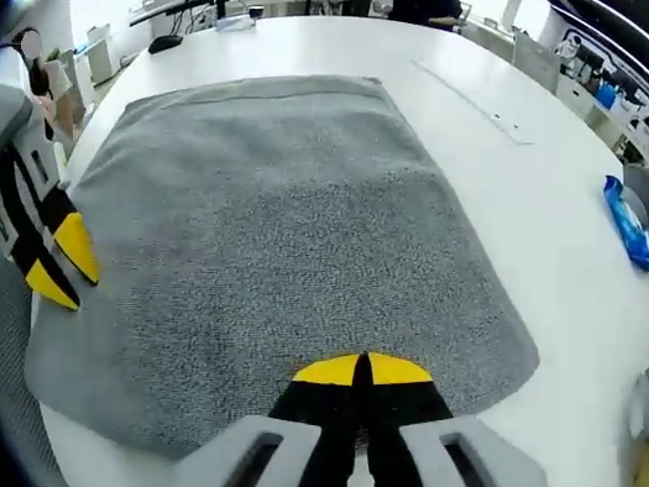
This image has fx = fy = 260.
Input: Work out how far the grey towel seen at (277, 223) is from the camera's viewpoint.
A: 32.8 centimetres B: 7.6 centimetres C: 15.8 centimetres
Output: C
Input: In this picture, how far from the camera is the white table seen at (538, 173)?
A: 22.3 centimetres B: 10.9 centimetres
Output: A
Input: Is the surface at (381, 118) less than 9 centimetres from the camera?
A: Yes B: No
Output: B
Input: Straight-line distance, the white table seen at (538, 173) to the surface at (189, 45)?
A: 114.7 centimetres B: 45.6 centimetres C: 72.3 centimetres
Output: C
